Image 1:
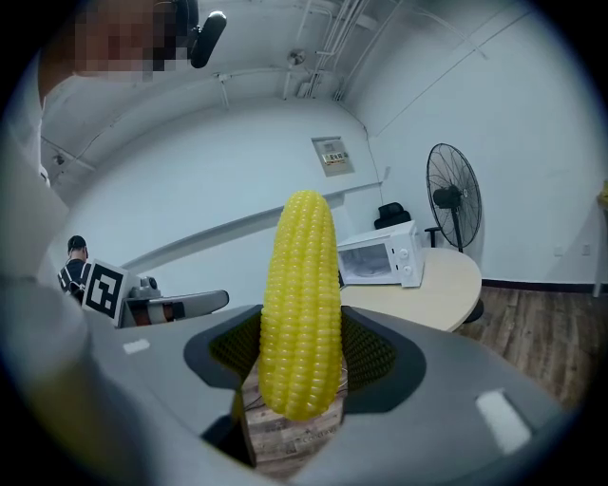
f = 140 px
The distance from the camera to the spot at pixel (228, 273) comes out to 1.37 meters.
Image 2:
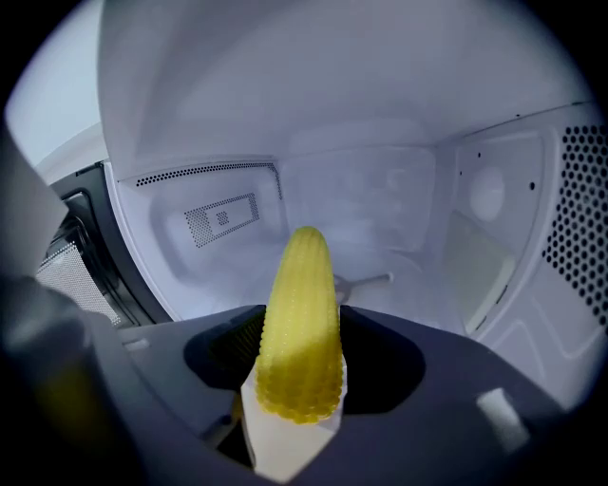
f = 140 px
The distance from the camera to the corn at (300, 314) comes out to 0.08 meters.
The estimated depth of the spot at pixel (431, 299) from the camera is 0.12 meters.
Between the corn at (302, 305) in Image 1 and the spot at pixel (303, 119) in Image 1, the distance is 2.17 meters.
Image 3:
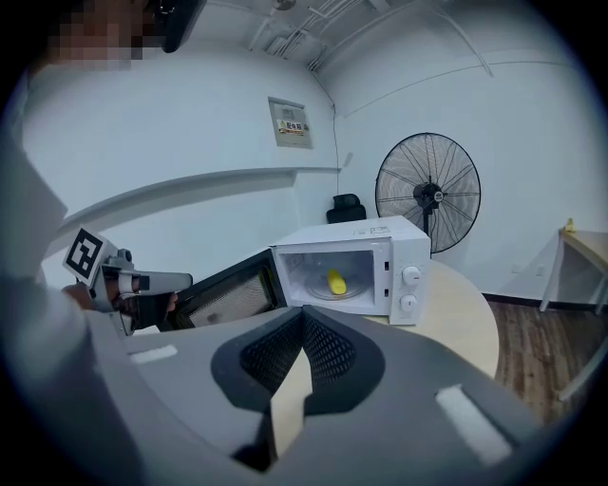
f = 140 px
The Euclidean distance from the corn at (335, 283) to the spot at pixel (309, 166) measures 1.24 meters.
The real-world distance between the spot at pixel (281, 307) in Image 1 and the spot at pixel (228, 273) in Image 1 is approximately 1.53 meters.
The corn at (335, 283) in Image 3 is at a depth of 0.44 meters.
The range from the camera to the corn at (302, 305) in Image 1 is 0.08 meters.
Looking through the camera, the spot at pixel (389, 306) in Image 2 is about 0.13 meters away.
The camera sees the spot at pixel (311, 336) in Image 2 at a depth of 0.07 meters.
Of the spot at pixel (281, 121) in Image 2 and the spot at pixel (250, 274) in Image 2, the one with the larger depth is the spot at pixel (250, 274) in Image 2.
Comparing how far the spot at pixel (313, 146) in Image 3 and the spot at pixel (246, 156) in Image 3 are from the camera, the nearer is the spot at pixel (246, 156) in Image 3.
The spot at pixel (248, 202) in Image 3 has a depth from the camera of 1.15 meters.
